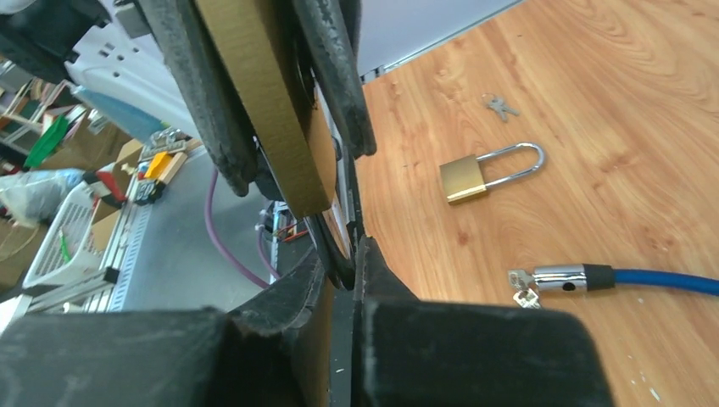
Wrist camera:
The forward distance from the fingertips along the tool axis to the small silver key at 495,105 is 317 millimetres.
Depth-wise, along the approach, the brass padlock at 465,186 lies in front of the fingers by 200 millimetres.
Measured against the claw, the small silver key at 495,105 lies right.
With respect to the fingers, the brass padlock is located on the right.
